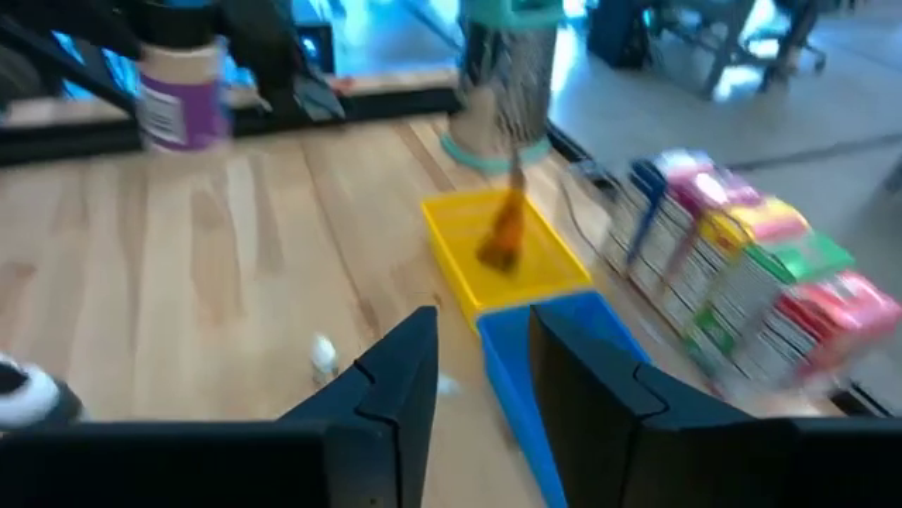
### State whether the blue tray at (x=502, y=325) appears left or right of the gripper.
right

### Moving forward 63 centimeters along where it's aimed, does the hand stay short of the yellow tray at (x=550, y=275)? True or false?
false

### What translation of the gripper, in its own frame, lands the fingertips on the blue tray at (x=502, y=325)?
right 3.2 centimeters, down 12.7 centimeters, forward 22.8 centimeters

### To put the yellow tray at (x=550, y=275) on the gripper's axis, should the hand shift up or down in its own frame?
down

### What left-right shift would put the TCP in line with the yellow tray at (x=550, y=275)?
right 8.7 centimeters

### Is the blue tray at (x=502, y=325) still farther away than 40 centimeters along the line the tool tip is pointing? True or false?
false

